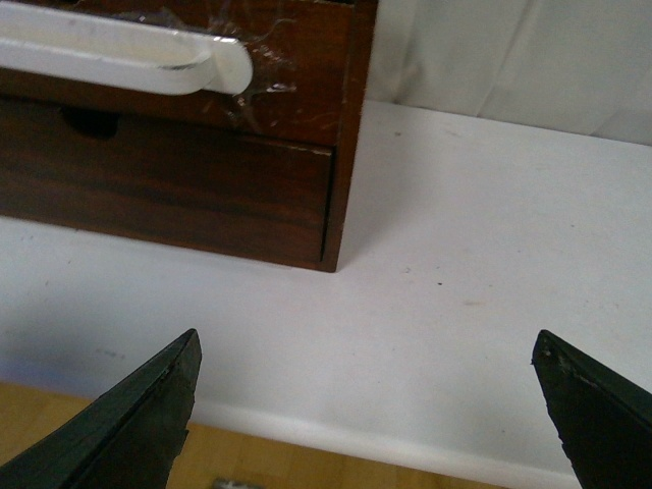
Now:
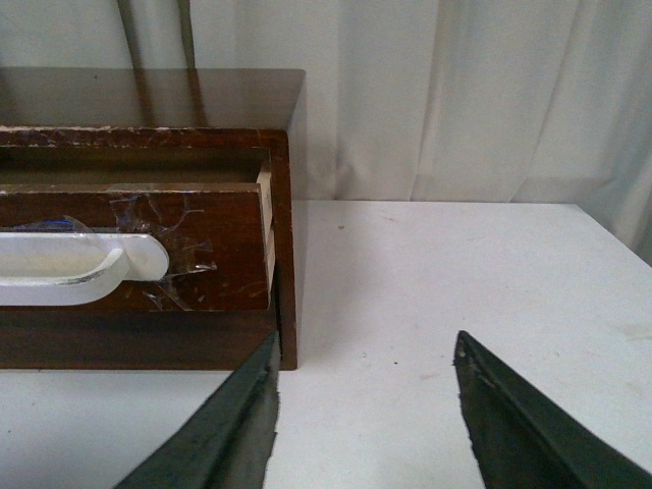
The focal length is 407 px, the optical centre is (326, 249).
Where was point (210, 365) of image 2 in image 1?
[246, 253]
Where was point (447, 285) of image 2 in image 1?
[506, 214]
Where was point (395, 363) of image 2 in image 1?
[439, 283]
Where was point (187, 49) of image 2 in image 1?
out of view
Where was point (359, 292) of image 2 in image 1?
[409, 205]
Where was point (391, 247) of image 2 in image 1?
[450, 163]
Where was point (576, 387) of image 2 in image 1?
[631, 342]
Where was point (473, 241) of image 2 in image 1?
[541, 172]
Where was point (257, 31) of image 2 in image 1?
out of view
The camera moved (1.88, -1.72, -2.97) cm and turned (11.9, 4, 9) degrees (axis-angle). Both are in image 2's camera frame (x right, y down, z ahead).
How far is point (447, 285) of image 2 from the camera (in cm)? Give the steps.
Same point in image 1: (506, 214)
Lens distortion: small
Without the rotation = (506, 214) rotated by (-11.9, -4, -9) degrees = (472, 274)
Disparity in x = 472 - 447 = 25 px
Pixels from centre = 472 - 326 = 146 px
Depth = (focal length · move right - pixels from centre · move ahead) / disparity = (407 · 1.88 - 146 · (-2.97)) / 25 = (765.16 - (-433.62)) / 25 = 1198.78 / 25 = 48.0 cm
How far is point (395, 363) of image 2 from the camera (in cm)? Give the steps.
Same point in image 1: (439, 283)
Lens distortion: small
Without the rotation = (439, 283) rotated by (-11.9, -4, -9) degrees = (423, 353)
Disparity in x = 423 - 395 = 28 px
Pixels from centre = 423 - 326 = 97 px
Depth = (focal length · move right - pixels from centre · move ahead) / disparity = (407 · 1.88 - 97 · (-2.97)) / 28 = (765.16 - (-288.09)) / 28 = 1053.25 / 28 = 37.6 cm
